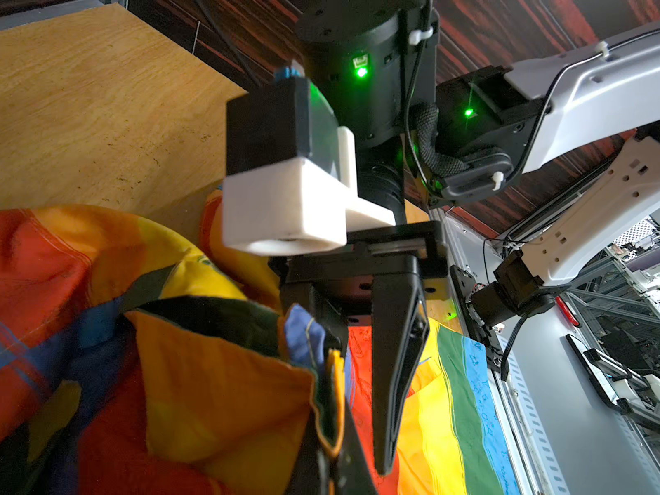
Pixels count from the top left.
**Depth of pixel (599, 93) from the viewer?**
18.9 centimeters

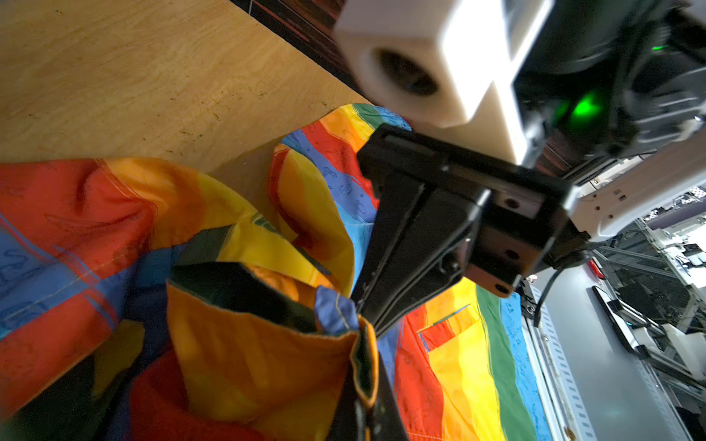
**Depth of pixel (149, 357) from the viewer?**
16.4 centimeters

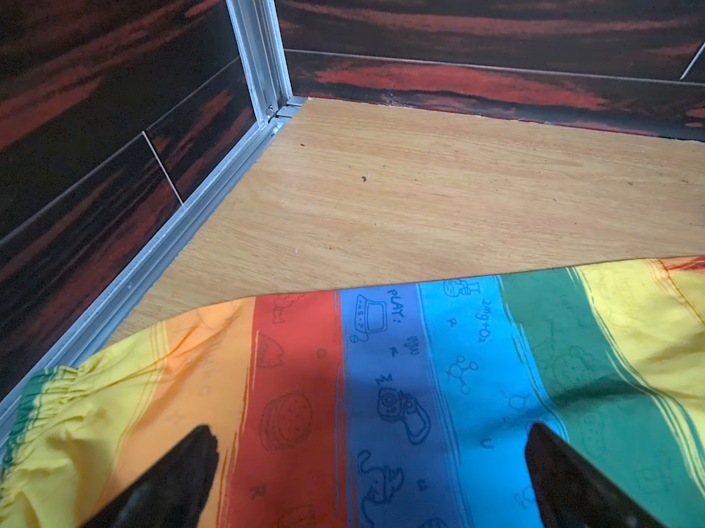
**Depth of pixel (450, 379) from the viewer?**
17.8 centimeters

